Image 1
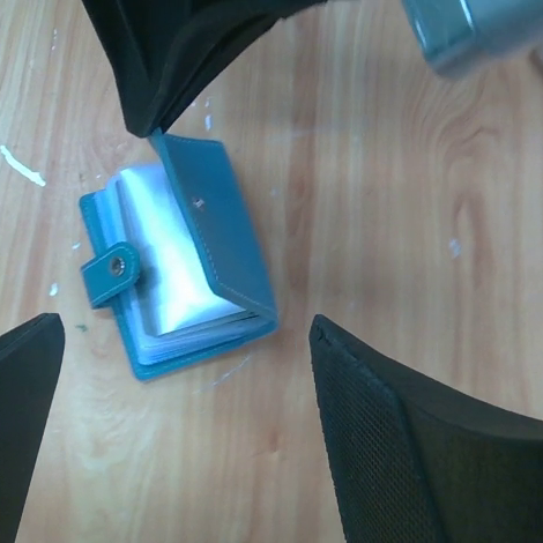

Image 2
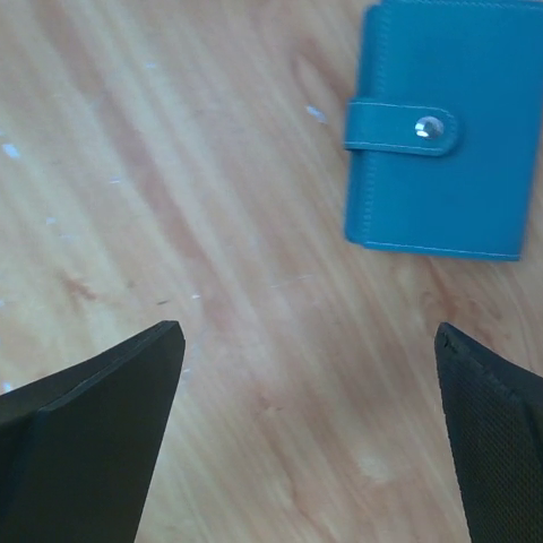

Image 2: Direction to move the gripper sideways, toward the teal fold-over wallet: right.
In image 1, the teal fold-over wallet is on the left.
